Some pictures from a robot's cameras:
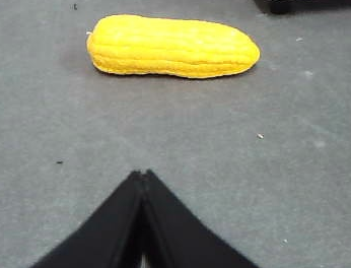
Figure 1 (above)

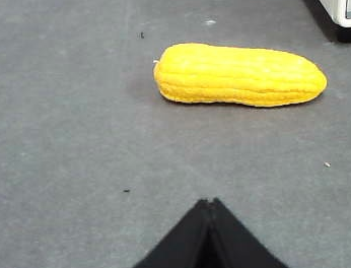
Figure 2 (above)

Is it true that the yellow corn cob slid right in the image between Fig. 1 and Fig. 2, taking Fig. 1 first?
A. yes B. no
A. yes
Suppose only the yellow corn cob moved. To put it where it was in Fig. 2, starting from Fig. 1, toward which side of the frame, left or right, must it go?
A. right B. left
A. right
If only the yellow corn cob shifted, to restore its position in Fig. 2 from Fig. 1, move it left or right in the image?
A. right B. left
A. right
